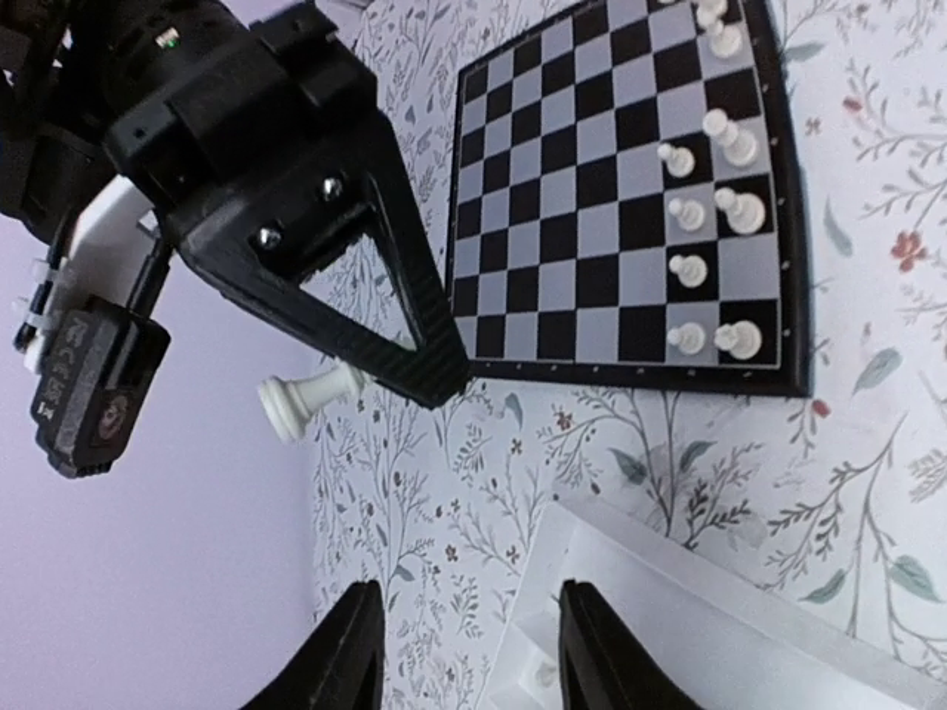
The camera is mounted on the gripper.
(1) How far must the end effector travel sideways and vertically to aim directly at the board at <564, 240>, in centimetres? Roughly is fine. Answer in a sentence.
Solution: Correction is 6 cm right and 1 cm up.
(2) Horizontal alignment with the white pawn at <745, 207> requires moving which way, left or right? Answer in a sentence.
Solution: Pretty sure it's right.
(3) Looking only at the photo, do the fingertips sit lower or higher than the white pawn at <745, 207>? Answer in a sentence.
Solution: The fingertips are lower in the photo.
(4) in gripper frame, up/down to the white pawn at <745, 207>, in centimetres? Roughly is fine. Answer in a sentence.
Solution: Moving 6 cm up aligns it.
